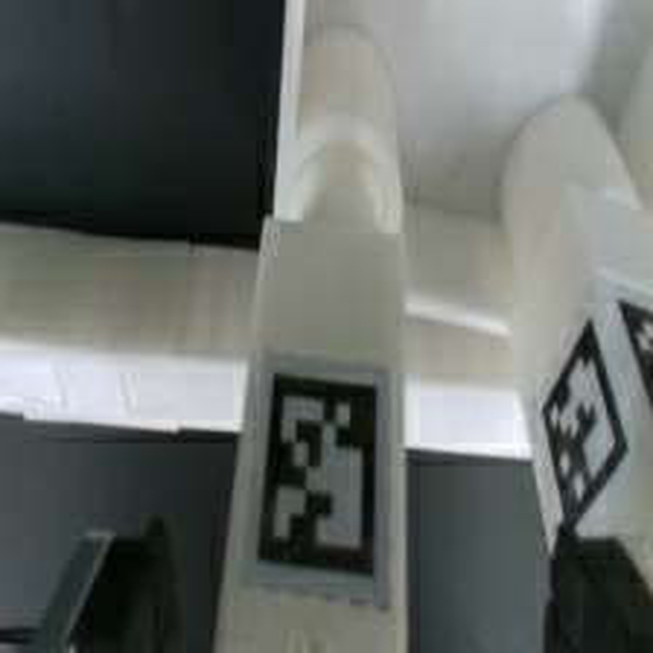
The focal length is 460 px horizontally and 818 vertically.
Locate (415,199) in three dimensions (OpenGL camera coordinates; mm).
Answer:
(27, 22, -150)

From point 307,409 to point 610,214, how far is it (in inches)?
3.22

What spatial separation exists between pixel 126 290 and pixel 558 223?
0.419 ft

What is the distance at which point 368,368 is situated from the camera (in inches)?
3.56

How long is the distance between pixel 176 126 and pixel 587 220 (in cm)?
11.5

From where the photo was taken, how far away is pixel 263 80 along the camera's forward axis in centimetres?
13.4

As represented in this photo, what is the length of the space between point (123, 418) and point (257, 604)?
0.092 meters

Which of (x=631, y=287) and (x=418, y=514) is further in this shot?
(x=418, y=514)

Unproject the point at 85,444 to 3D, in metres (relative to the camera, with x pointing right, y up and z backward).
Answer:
(-0.109, -0.031, -0.205)

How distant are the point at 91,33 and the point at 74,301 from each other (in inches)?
1.85

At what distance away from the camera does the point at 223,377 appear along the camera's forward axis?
0.143 metres

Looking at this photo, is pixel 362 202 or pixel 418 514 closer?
pixel 362 202

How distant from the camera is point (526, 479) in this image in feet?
0.717

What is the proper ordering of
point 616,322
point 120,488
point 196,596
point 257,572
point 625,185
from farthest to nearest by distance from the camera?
1. point 196,596
2. point 120,488
3. point 625,185
4. point 616,322
5. point 257,572

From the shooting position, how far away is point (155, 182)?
149mm

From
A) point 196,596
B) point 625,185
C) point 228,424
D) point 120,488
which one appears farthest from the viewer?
point 196,596

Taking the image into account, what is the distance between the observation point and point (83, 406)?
0.148 meters

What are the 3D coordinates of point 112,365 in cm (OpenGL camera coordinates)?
(-6.7, -0.8, -14.1)

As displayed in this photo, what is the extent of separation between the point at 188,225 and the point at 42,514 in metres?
0.139

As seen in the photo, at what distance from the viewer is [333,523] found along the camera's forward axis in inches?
3.21

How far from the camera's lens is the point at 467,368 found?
146 mm

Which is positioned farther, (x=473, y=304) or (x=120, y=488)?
(x=120, y=488)

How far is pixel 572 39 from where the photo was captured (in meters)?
0.129
